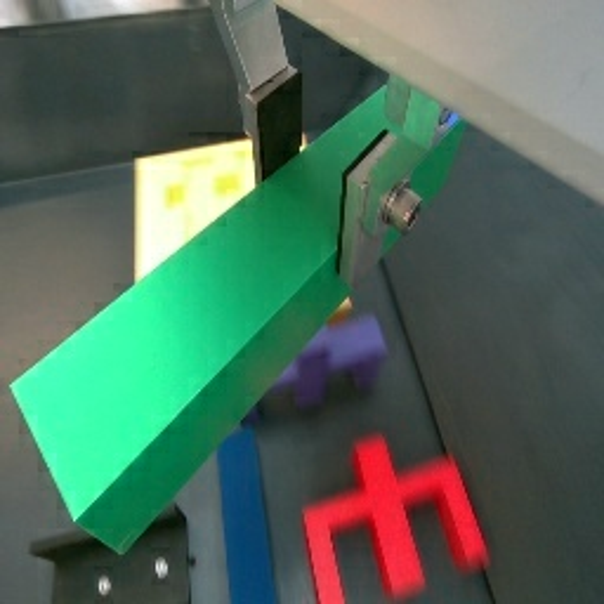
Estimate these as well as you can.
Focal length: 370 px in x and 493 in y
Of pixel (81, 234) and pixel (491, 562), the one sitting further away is pixel (81, 234).
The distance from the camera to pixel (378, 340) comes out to 0.377 meters.
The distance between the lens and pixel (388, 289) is 0.485 meters.
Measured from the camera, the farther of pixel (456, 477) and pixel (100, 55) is pixel (100, 55).
